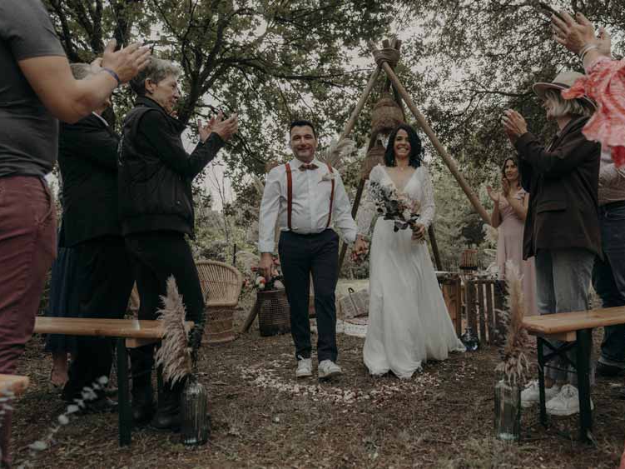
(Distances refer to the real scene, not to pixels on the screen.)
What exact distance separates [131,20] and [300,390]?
509 cm

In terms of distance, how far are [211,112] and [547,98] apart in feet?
22.4

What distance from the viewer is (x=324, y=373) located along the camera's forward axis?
4.02 metres

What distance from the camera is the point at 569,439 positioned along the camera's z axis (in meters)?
2.64

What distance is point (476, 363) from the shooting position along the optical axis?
4.48 m

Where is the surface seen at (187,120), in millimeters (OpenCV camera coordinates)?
(-1926, -1773, 7743)

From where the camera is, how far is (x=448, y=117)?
9.17 metres

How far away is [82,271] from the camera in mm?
3298

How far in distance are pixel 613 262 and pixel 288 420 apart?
104 inches

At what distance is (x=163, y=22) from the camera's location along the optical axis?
7.26 m

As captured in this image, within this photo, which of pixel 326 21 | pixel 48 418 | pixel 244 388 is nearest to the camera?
pixel 48 418

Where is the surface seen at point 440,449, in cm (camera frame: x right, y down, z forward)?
(71, 119, 266)

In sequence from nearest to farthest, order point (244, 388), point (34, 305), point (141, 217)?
point (34, 305)
point (141, 217)
point (244, 388)

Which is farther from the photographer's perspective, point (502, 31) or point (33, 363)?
point (502, 31)

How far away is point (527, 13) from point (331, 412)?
7.93 m

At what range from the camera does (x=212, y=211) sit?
37.3ft

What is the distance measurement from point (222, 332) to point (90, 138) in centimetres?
331

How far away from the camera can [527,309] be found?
14.4 feet

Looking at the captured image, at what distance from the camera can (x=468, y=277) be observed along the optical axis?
612 cm

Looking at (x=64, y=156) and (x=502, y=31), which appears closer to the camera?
(x=64, y=156)

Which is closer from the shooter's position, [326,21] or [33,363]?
[33,363]

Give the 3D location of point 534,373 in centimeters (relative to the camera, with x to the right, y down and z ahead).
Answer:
(169, 106, 359)

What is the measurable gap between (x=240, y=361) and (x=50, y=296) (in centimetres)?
179
